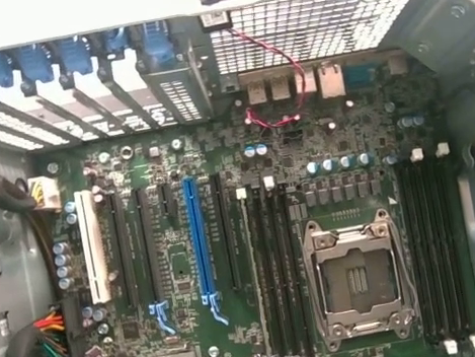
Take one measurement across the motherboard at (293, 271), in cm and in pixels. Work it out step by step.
Real size ~ 30.5 cm
Endpoints: (82, 309), (465, 242)
Size in the image = sqrt((465 - 82)**2 + (309 - 242)**2) = 389 px
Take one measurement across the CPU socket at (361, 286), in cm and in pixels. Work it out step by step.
Real size ~ 8.4 cm
Endpoints: (351, 227), (370, 334)
Size in the image = sqrt((370 - 351)**2 + (334 - 227)**2) = 109 px
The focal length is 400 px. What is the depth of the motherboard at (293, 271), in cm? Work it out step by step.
Depth = focal length * real size / size in the image = 400 * 30.5 / 389 = 31.4 cm
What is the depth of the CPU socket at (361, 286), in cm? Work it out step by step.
Depth = focal length * real size / size in the image = 400 * 8.4 / 109 = 30.8 cm
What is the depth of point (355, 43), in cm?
26.7
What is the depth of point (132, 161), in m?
0.317
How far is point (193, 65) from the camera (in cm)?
21.7
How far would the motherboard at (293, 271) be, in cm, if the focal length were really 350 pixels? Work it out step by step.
Depth = focal length * real size / size in the image = 350 * 30.5 / 389 = 27.4 cm
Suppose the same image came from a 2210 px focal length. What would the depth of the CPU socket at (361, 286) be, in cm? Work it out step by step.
Depth = focal length * real size / size in the image = 2210 * 8.4 / 109 = 170.3 cm
